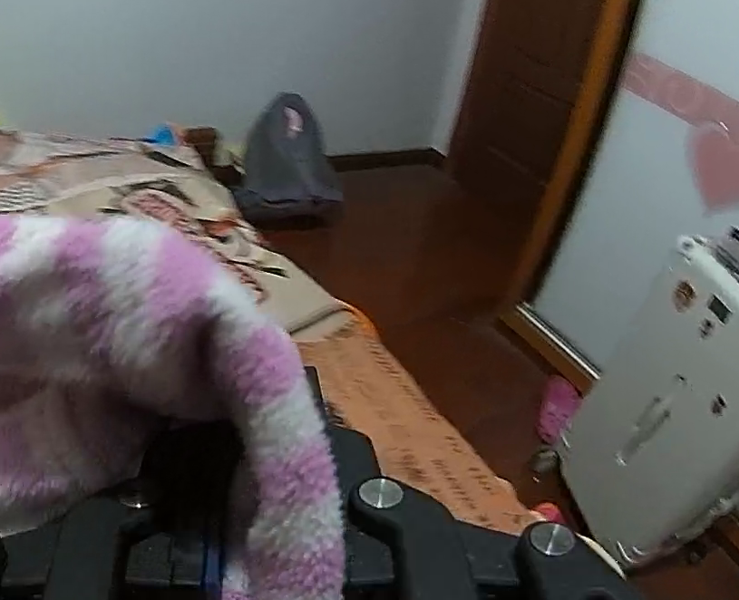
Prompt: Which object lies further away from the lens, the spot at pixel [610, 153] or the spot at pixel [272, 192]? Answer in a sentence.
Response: Of the spot at pixel [610, 153] and the spot at pixel [272, 192], the one sitting further away is the spot at pixel [272, 192].

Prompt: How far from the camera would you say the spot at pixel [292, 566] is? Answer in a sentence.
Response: In this image, the depth of the spot at pixel [292, 566] is roughly 2.7 inches.

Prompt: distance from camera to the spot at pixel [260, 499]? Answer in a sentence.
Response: The z-distance from the camera to the spot at pixel [260, 499] is 2.8 inches.

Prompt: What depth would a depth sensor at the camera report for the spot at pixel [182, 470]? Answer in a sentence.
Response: Relative to the camera, the spot at pixel [182, 470] sits at a depth of 3.2 inches.

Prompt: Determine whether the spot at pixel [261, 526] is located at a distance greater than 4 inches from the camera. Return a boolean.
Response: false

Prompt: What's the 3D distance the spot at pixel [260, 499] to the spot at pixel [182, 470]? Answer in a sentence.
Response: A straight line from the spot at pixel [260, 499] to the spot at pixel [182, 470] would be 0.6 inches long.

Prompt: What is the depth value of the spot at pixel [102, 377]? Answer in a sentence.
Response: The spot at pixel [102, 377] appears at a camera distance of 2.8 inches.

